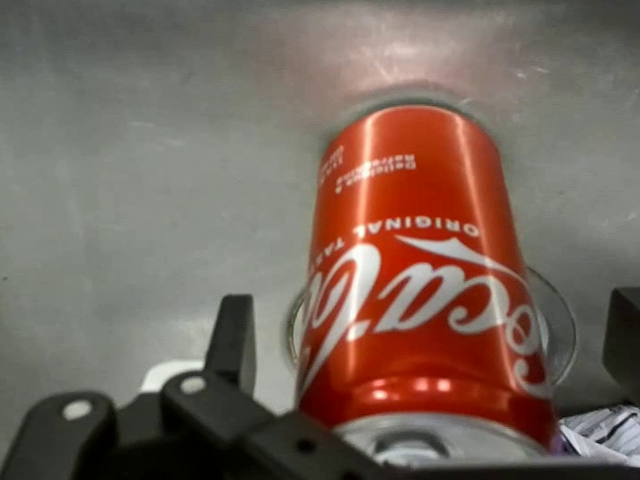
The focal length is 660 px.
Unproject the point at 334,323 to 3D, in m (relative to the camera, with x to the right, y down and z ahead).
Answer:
(0.003, 0.018, 0.145)

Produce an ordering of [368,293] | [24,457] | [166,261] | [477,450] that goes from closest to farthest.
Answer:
[24,457] < [477,450] < [368,293] < [166,261]

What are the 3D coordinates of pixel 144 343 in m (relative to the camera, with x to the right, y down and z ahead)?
(-0.073, 0.043, 0.268)

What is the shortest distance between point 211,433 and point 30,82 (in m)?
0.14

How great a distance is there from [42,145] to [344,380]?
130mm

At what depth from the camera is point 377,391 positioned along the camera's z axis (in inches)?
5.02

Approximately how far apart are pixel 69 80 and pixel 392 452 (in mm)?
140

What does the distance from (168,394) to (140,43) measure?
0.366 ft

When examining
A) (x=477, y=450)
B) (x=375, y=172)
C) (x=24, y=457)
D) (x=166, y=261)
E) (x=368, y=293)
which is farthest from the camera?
(x=166, y=261)

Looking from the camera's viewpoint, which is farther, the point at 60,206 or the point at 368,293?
the point at 60,206

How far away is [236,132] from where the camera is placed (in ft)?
0.66

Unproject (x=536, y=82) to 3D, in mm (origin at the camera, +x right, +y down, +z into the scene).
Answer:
(60, -44, 185)

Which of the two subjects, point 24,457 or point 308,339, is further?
point 308,339

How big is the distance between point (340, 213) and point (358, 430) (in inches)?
2.42

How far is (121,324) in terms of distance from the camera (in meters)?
0.26

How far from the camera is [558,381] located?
0.27 meters

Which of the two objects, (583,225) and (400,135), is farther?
(583,225)

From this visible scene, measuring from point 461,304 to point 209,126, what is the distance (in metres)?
0.10

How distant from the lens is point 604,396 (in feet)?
0.89

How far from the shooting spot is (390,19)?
0.17 metres

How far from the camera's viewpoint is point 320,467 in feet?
0.27

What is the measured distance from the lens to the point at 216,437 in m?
0.10

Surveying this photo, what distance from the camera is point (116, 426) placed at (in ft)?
0.35
